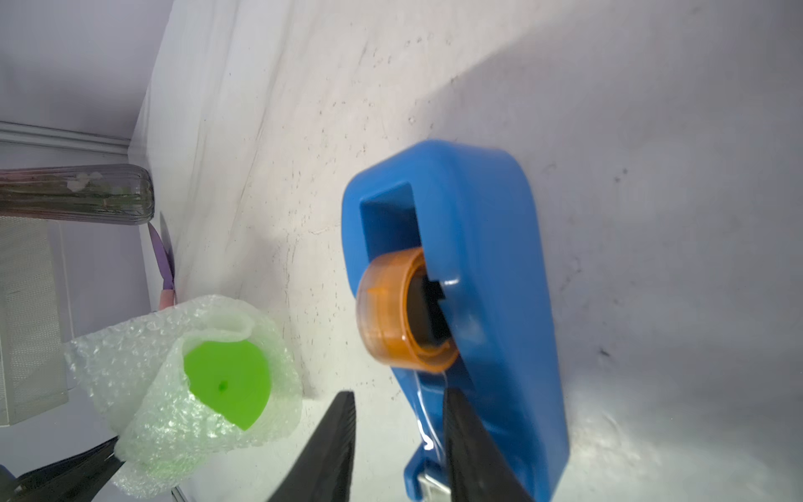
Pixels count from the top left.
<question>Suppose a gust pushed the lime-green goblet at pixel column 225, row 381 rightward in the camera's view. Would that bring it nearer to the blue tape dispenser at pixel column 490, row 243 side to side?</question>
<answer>Yes</answer>
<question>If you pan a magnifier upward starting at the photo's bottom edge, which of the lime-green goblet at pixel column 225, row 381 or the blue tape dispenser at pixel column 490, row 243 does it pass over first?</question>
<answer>The lime-green goblet</answer>
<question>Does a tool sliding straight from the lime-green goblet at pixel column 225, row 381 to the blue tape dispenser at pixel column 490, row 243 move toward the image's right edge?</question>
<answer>Yes</answer>
